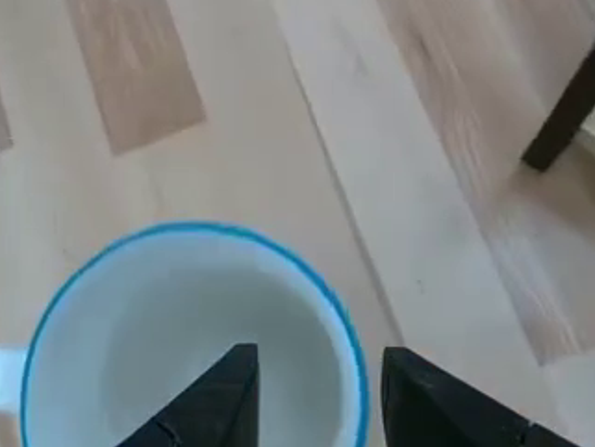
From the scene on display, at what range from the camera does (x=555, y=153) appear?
0.213m

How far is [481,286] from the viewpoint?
220 millimetres

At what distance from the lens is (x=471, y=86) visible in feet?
0.780

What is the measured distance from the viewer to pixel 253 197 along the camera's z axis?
0.785ft

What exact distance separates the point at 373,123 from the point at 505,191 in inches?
2.19

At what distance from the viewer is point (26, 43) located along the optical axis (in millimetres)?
272

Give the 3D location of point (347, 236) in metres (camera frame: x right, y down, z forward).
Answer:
(0.019, 0.005, 0.230)

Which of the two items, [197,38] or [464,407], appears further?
[197,38]

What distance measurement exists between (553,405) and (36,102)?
0.242 m

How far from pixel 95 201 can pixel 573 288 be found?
18.8 centimetres

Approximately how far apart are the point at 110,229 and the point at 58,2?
111mm

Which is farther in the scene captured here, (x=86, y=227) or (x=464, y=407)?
(x=86, y=227)

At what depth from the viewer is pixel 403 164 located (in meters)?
0.234

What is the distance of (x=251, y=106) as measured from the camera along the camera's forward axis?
24.8 cm

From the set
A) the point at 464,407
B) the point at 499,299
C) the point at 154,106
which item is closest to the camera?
the point at 464,407

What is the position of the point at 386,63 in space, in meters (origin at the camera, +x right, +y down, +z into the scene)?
(0.035, -0.062, 0.245)

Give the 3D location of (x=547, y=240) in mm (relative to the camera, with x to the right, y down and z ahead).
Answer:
(89, 6, 220)

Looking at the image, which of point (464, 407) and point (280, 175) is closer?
point (464, 407)

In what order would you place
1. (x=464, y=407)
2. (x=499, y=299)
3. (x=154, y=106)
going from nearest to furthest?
(x=464, y=407), (x=499, y=299), (x=154, y=106)

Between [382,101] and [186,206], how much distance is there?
8.8cm

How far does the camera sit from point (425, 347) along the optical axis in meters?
0.218

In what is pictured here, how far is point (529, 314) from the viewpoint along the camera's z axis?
21.5 centimetres

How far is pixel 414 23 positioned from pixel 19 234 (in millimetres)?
185
